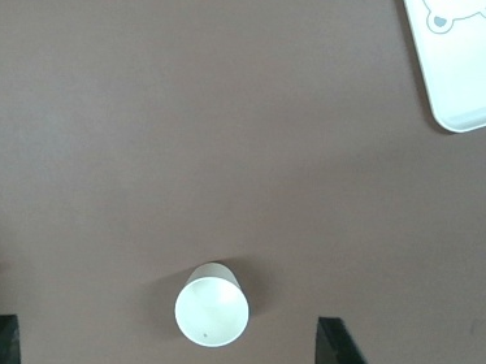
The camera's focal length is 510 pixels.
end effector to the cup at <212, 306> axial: 0.36m.
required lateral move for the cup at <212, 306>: Right.
